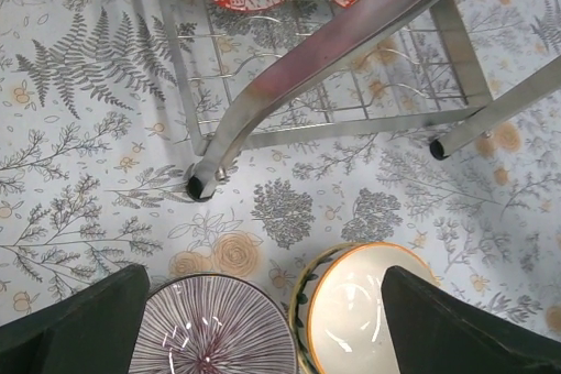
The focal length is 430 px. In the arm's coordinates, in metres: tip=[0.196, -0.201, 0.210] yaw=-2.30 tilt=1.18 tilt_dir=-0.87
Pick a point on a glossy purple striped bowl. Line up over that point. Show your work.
Glossy purple striped bowl: pixel (208, 367)
Spot straight below the gripper: (189, 309)
Gap right in the picture ≈ 0.017 m
Gap up in the picture ≈ -0.040 m
Picture right, in the arm's axes = (cos(yaw), sin(yaw)) = (cos(-2.30), sin(-2.30)) = (-0.666, -0.746)
Picture up, in the arm's axes = (-sin(yaw), cos(yaw)) = (0.746, -0.666)
Move = gap right · picture right + gap up · picture up = 0.017 · (-0.666, -0.746) + (-0.040) · (0.746, -0.666) = (-0.041, 0.014) m
Target = tip + move = (0.196, -0.201) + (-0.041, 0.014) = (0.155, -0.187) m
Length of the move = √((-0.041)² + 0.014²) = 0.043 m
Already lined up (within 0.02 m)? 0.043 ≥ 0.02, so no
